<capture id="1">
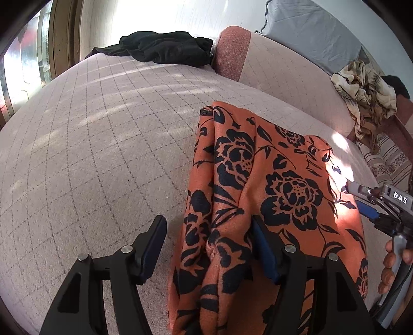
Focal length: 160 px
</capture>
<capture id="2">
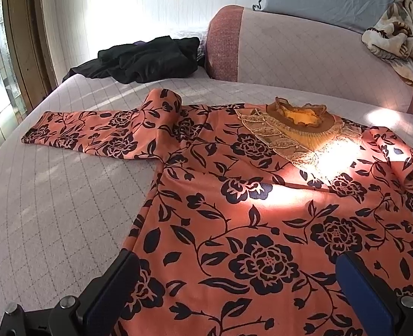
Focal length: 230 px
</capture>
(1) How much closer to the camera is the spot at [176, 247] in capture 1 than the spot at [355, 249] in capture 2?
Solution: 11.7 cm.
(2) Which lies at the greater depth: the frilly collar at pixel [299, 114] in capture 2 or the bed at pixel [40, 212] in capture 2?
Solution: The frilly collar.
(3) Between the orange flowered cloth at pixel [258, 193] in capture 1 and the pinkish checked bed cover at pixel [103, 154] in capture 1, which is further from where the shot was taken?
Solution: The pinkish checked bed cover.
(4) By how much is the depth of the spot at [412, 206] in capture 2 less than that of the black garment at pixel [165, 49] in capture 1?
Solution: 5.0 cm.
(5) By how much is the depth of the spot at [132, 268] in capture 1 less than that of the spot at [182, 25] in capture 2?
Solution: 78.8 cm.
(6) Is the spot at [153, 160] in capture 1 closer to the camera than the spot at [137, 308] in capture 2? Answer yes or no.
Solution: Yes.
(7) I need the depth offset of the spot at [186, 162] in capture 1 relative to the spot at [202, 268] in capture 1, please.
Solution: 9.5 cm.
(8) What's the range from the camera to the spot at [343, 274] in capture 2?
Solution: 8.9 cm.
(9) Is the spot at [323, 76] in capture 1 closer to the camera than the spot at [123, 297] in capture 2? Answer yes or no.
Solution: No.
